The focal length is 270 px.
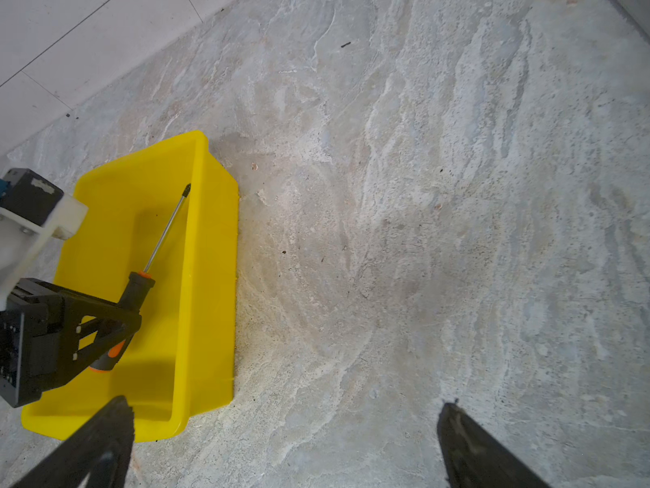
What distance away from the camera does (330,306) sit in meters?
0.235

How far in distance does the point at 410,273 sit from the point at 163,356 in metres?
0.250

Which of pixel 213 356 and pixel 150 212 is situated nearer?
pixel 213 356

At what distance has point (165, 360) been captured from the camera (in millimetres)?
258

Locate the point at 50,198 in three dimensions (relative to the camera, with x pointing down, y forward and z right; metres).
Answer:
(-0.031, 0.179, -0.197)

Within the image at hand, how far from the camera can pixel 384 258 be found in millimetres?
235

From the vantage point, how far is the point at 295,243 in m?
0.262

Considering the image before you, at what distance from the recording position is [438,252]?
0.739 feet

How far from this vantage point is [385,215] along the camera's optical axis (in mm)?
247

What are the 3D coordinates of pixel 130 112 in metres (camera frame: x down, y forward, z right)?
(-0.197, 0.419, -0.312)

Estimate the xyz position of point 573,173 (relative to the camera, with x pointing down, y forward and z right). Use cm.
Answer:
(-4.7, 21.8, 17.7)

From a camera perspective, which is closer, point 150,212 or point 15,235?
point 15,235

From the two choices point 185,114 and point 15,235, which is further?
point 185,114

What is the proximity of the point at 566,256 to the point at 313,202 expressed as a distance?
194 millimetres

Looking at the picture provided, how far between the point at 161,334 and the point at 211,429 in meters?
0.106

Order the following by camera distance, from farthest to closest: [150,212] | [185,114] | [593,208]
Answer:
[185,114]
[150,212]
[593,208]

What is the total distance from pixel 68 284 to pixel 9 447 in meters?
0.234

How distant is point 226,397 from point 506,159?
0.292m

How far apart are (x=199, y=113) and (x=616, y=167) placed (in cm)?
41.9

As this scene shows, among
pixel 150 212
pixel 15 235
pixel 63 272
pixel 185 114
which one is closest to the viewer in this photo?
pixel 15 235

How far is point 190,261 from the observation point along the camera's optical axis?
0.695 feet

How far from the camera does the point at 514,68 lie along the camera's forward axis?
0.841 feet

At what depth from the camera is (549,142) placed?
230mm
